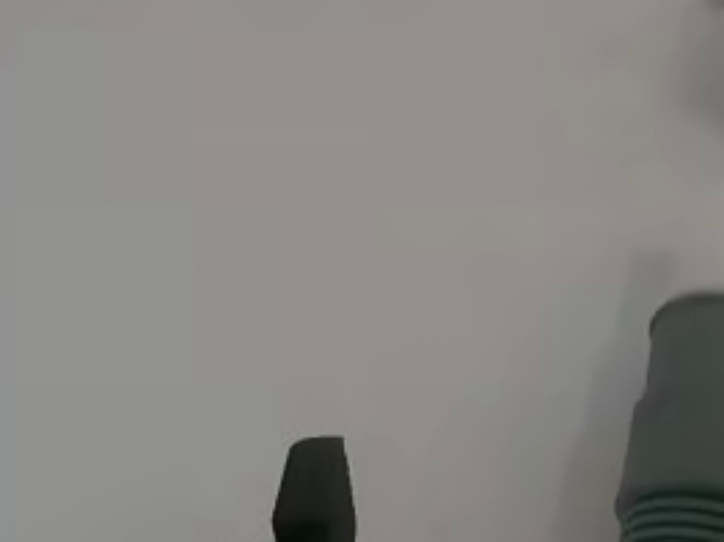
The point at (53, 328) has a depth from the camera of 19.6 cm.
The distance separating the point at (524, 114) and the point at (697, 356) is roughly 7.6 cm.
The segment joining the point at (45, 34) and the point at (53, 328) has a length of 8.1 cm.
Looking at the point at (697, 356) and the point at (651, 94), what sits nearer the lens is the point at (697, 356).
Looking at the point at (348, 235) and the point at (45, 34), what sits nearer the lens is the point at (348, 235).
The depth of the point at (524, 114) is 22.0 cm.
